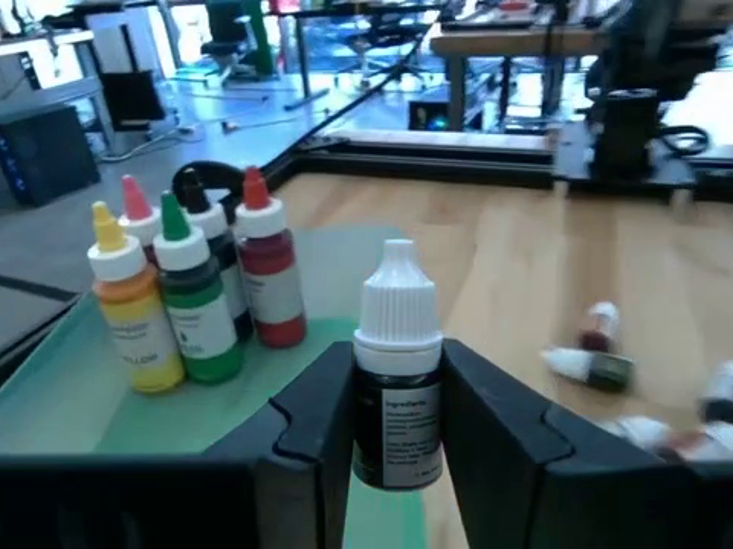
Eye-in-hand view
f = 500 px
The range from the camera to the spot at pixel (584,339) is 0.307 m.
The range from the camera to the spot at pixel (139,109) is 3.510 m.
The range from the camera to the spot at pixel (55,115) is 2.786 m.
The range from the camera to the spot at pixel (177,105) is 4.332 m.
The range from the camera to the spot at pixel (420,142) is 0.651 m.
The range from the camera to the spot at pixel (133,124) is 3.551 m.
